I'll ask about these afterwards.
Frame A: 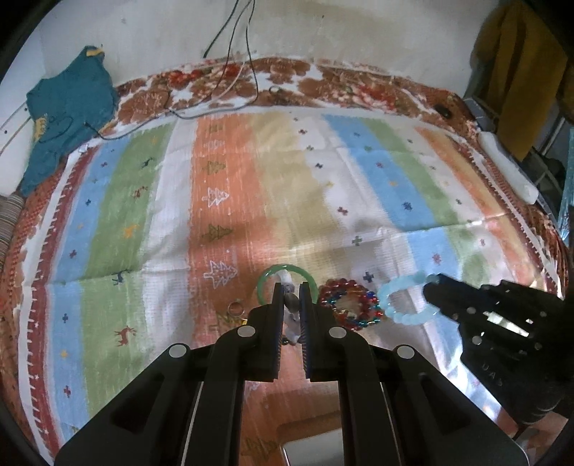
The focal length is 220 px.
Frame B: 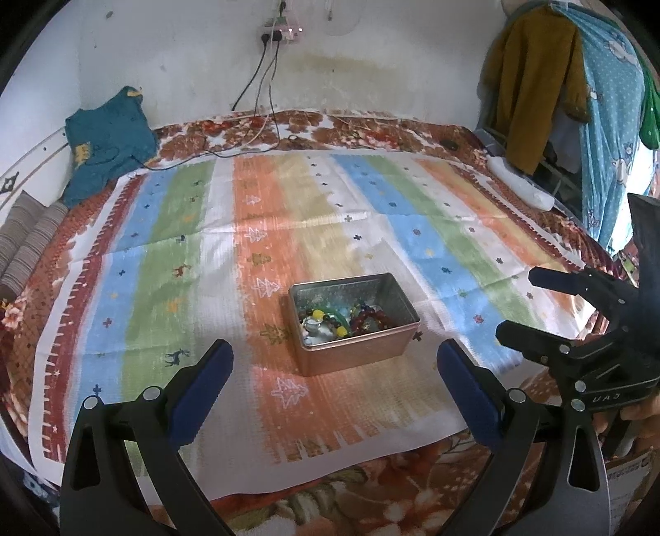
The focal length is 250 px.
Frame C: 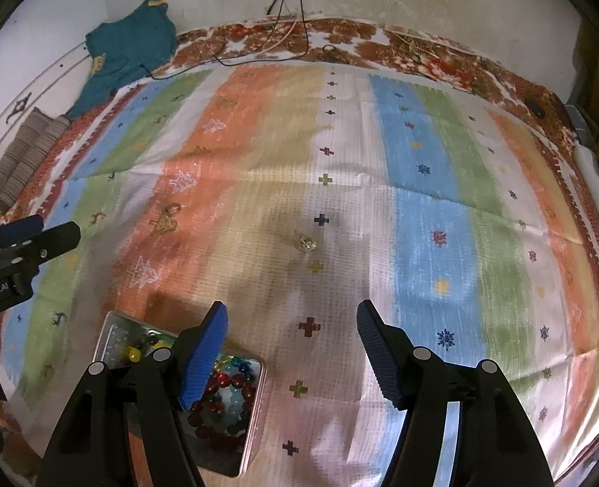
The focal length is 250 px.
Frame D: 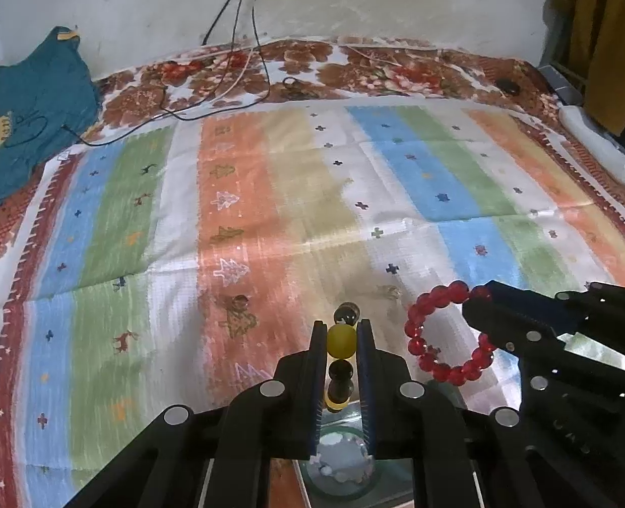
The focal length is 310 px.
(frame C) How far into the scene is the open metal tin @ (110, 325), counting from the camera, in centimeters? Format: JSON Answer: {"result_cm": 15.0}
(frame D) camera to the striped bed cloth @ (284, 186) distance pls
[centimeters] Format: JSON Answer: {"result_cm": 46.1}
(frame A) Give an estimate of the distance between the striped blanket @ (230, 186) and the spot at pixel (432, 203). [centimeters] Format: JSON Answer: {"result_cm": 39.6}
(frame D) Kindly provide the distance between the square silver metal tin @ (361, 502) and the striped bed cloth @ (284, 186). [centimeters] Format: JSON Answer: {"result_cm": 41.8}
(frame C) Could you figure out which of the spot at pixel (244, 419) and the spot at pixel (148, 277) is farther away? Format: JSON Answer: {"result": "spot at pixel (148, 277)"}
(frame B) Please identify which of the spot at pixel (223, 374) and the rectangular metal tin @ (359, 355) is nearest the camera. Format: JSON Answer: {"result": "spot at pixel (223, 374)"}
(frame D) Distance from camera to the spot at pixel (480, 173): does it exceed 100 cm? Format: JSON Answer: {"result": false}
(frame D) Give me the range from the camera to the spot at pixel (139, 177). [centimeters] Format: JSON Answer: {"result_cm": 46.9}
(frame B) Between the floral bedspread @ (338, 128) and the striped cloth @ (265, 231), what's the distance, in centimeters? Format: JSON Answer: {"result_cm": 71.3}
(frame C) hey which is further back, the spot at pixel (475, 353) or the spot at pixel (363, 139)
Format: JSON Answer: {"result": "spot at pixel (363, 139)"}
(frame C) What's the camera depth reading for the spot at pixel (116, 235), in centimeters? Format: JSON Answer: {"result_cm": 25.6}
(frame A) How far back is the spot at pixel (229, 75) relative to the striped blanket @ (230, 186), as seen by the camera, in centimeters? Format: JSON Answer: {"result_cm": 23.2}
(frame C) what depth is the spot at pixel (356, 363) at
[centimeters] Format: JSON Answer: {"result_cm": 19.0}
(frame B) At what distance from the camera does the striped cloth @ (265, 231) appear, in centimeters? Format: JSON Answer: {"result_cm": 46.3}
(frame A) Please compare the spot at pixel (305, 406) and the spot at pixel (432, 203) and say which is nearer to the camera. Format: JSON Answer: {"result": "spot at pixel (305, 406)"}
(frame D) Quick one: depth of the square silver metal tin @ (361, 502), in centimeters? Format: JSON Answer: {"result_cm": 20.3}
